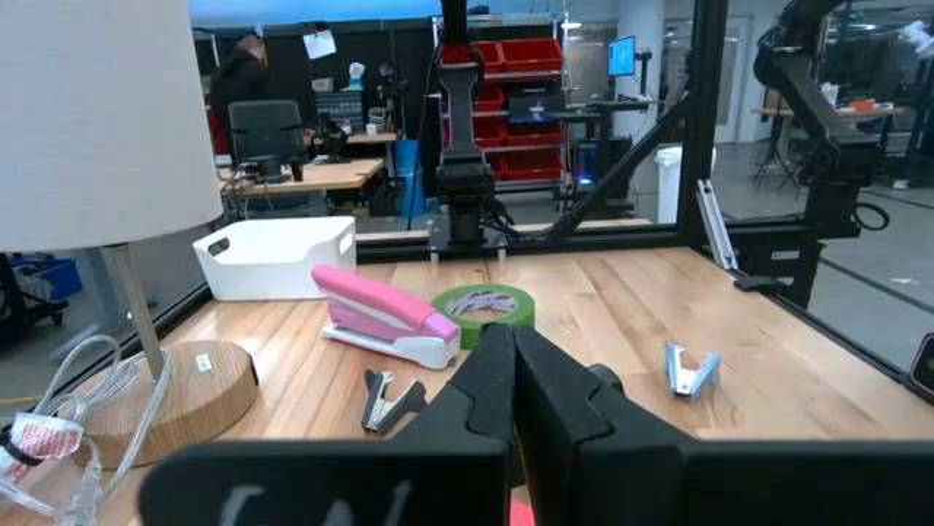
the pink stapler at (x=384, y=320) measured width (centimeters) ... 6.6
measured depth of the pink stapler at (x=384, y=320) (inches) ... 18.6
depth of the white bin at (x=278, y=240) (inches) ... 28.9
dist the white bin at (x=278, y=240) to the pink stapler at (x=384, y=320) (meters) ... 0.351
